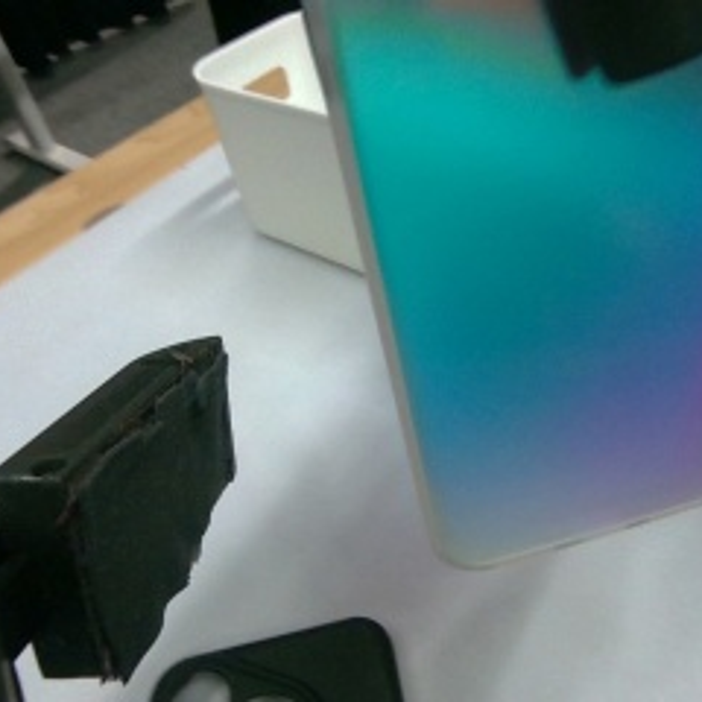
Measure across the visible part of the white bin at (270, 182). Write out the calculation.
Physical span ≈ 11.4 cm
Edge pixels: (244, 36), (305, 250)
Span in the image = √((305 - 244)² + (250 - 36)²) = 223 px
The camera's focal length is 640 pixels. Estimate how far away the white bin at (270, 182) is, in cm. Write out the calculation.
Distance = focal length × physical span / span in the image = 640 × 11.4 / 223 = 32.7 cm
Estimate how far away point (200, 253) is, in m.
0.360
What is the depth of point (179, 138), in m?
0.490
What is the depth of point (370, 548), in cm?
23.9
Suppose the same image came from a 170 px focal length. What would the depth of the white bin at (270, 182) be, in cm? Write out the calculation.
Distance = focal length × physical span / span in the image = 170 × 11.4 / 223 = 8.7 cm
